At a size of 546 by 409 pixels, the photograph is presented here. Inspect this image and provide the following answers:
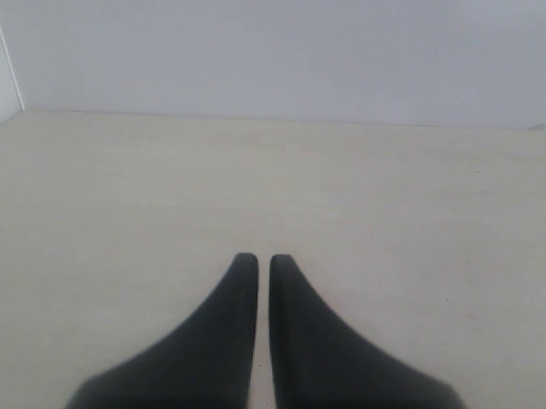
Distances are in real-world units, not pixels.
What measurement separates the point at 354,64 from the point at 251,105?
0.163m

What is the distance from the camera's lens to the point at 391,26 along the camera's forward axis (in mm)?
570

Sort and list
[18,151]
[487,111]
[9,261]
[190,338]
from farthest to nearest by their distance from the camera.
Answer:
[487,111], [18,151], [9,261], [190,338]

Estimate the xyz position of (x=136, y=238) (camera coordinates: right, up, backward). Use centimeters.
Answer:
(-13.4, -3.3, -42.3)

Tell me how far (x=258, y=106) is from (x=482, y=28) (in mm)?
324

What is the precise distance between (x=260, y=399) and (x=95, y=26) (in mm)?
541

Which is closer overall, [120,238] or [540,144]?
[120,238]

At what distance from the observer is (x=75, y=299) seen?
35.7 cm

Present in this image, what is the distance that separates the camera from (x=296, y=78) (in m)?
0.623

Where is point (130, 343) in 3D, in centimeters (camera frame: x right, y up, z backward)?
(-10.5, -10.2, -32.3)

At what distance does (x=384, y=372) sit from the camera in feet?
0.206

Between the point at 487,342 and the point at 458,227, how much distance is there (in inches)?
5.76

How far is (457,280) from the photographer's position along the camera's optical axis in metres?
0.386

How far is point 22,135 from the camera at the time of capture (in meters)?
0.607

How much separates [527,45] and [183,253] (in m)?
0.531

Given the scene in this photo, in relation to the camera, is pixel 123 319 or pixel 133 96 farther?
pixel 133 96

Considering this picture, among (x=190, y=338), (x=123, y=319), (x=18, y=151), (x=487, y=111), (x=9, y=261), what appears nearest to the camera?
(x=190, y=338)

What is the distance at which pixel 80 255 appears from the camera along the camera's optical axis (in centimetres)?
40.1

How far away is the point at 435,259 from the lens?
0.407 meters

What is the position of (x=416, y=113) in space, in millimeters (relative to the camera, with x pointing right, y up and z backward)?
(218, 138, -647)

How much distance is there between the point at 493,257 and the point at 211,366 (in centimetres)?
41.1

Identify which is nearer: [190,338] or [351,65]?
[190,338]

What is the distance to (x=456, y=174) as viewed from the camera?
541 millimetres
